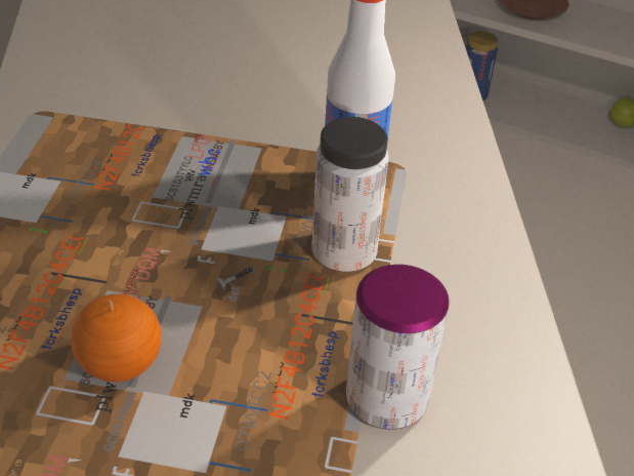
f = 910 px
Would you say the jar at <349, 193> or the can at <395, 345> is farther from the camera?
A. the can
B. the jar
B
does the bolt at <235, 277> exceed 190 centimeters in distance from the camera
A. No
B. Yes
A
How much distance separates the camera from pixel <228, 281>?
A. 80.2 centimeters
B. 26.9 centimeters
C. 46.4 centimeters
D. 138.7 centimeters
A
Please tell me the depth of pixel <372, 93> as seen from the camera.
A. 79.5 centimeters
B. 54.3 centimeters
A
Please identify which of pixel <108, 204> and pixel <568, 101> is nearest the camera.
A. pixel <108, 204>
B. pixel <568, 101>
A
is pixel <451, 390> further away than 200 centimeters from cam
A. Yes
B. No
B
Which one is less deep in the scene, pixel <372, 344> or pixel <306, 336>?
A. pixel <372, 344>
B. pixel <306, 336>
A
